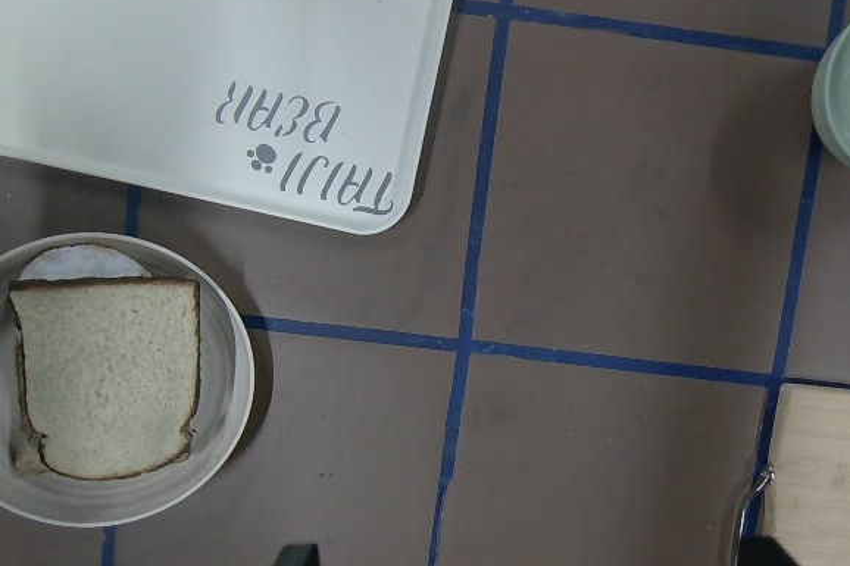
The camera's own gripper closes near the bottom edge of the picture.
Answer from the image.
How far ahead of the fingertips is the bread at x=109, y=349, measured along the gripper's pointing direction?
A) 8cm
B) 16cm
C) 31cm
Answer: C
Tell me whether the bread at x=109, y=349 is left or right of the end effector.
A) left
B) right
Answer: A
